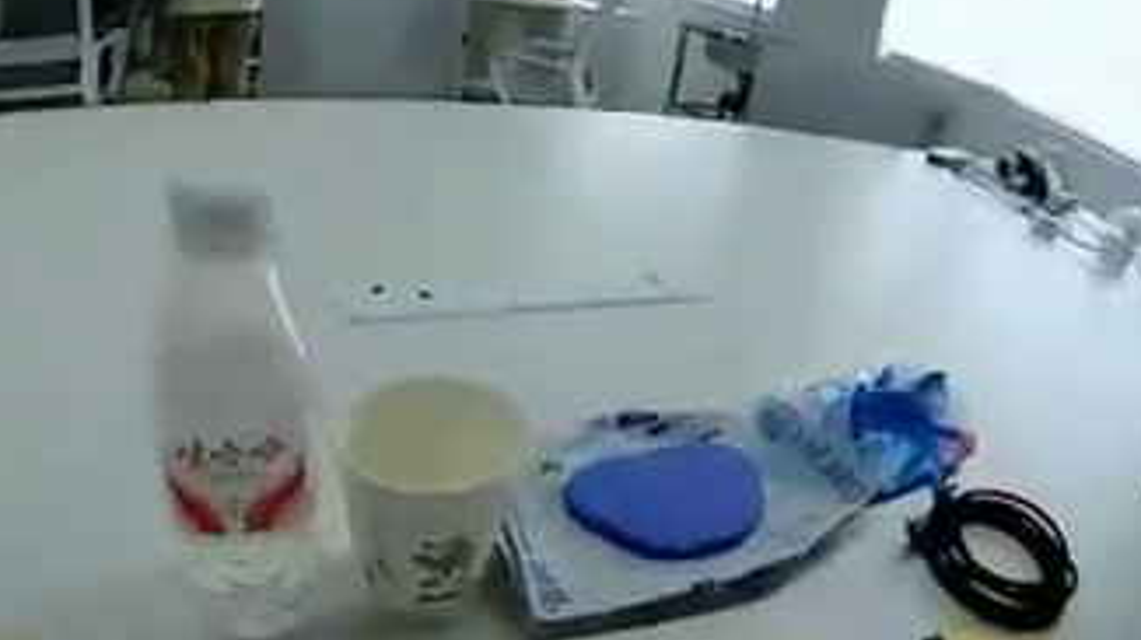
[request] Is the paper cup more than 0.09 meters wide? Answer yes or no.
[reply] No
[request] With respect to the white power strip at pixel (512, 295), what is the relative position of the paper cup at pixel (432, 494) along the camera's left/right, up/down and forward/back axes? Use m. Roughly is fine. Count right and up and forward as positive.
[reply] [-0.03, -0.08, -0.31]
